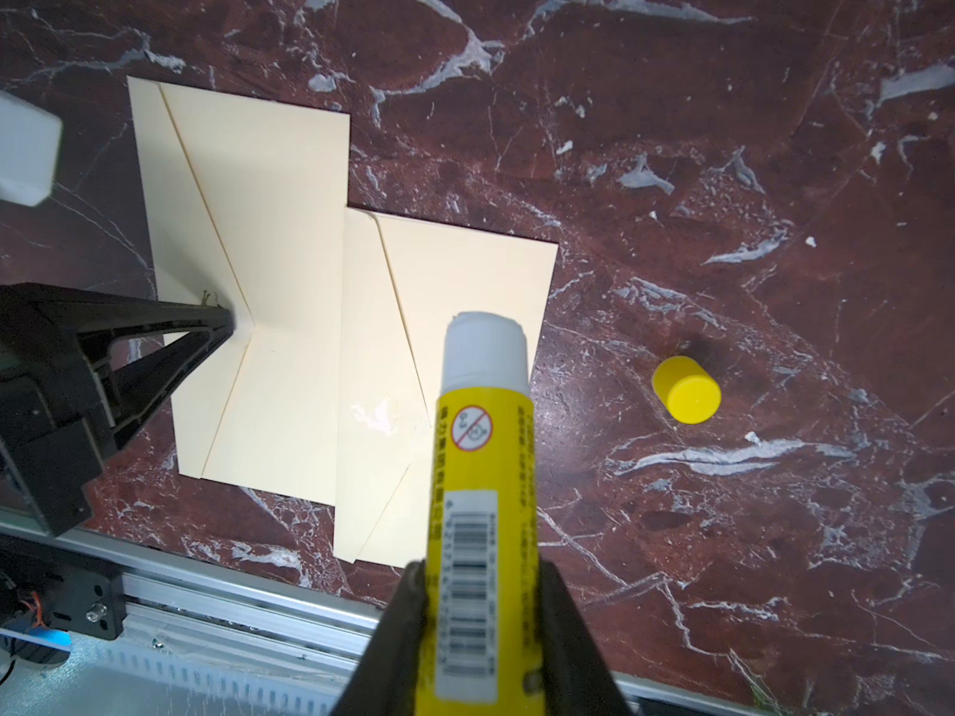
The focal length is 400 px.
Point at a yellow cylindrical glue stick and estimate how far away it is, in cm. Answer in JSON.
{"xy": [481, 650], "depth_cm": 7.0}
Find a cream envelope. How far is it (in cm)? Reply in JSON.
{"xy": [242, 162], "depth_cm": 20.5}
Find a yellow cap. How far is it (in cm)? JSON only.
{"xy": [687, 391], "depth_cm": 19.7}
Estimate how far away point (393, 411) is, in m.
0.243
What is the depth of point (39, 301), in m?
0.161
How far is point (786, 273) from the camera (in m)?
0.198
